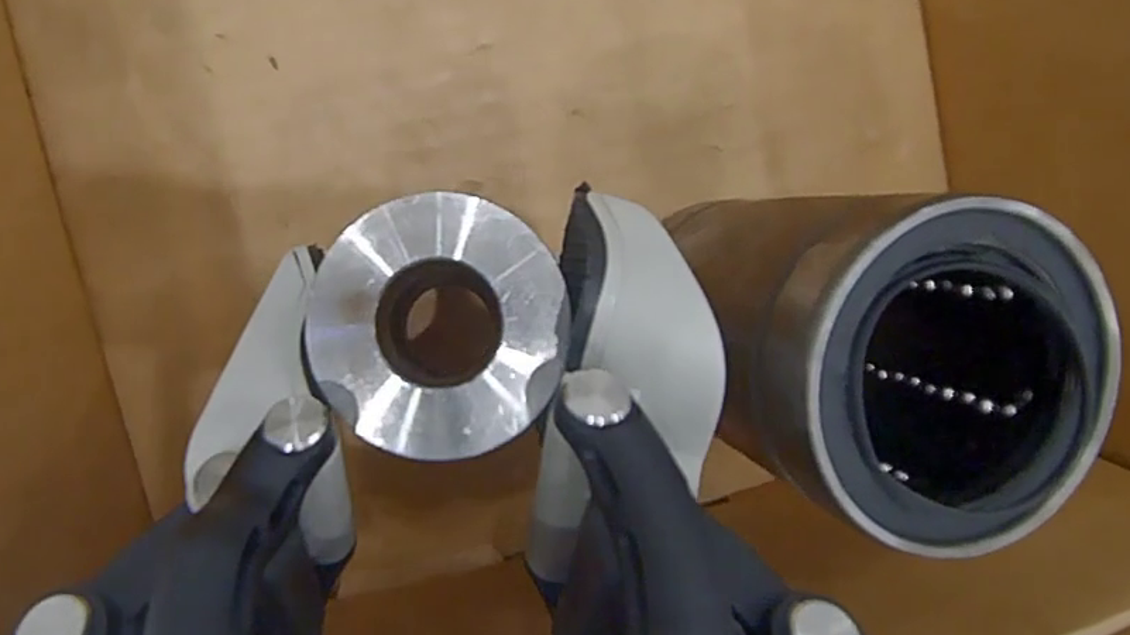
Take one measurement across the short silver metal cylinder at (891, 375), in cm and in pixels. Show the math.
Actual size ≈ 5.7 cm
Edges: (727, 380), (1119, 370)
Apparent size = √((1119 − 727)² + (380 − 370)²) = 392 px
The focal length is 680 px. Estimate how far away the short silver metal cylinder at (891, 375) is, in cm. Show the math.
Depth = focal length × actual size ÷ apparent size = 680 × 5.7 ÷ 392 = 9.9 cm
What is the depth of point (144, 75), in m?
0.141
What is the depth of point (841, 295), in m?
0.088
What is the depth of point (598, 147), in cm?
15.3
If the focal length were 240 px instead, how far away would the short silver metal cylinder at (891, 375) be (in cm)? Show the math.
Depth = focal length × actual size ÷ apparent size = 240 × 5.7 ÷ 392 = 3.5 cm
